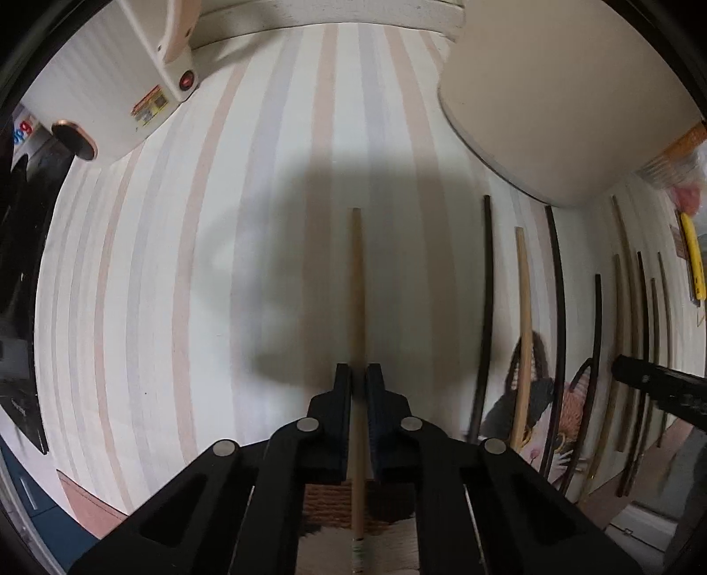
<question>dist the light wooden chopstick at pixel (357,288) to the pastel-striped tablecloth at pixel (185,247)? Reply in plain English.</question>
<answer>I'd say 0.10 metres.</answer>
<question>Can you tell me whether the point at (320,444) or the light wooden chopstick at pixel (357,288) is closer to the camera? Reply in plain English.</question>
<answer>The point at (320,444) is nearer the lens.</answer>
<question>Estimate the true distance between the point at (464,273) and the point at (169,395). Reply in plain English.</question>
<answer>Looks like 0.17 metres.</answer>
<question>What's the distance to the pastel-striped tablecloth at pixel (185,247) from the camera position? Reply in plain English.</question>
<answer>Its depth is about 0.13 metres.</answer>
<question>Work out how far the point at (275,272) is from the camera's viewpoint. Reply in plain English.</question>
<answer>Roughly 0.13 metres from the viewpoint.</answer>
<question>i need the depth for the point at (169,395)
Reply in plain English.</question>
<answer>Depth: 0.11 metres.</answer>
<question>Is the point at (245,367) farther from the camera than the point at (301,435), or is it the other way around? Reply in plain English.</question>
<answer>Probably the point at (245,367).</answer>
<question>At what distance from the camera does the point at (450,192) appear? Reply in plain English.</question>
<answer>About 0.14 metres.</answer>
